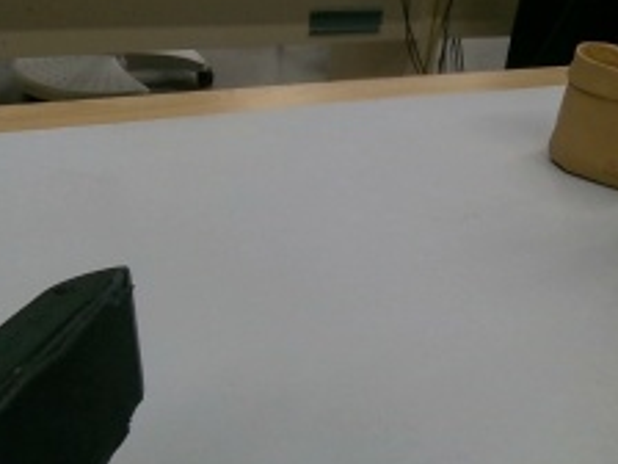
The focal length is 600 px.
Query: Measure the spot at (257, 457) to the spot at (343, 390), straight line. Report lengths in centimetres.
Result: ~4.4 centimetres
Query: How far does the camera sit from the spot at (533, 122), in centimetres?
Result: ~48.0 centimetres
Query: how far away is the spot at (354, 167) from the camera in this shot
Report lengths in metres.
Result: ~0.391 metres
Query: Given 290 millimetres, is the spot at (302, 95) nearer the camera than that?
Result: no
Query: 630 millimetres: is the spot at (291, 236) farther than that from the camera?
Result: no
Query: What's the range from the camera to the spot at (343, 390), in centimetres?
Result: ~23.2 centimetres
